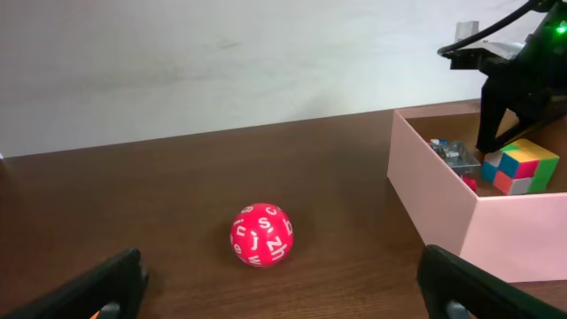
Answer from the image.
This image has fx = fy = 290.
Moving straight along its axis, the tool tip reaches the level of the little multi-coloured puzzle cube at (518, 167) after 23.4 centimetres.
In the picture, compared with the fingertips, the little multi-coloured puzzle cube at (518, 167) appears higher.
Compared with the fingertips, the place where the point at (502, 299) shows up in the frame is lower.
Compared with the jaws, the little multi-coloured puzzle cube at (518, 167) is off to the right.
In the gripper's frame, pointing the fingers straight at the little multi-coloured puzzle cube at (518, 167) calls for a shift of 28.2 centimetres right and 8.7 centimetres down.
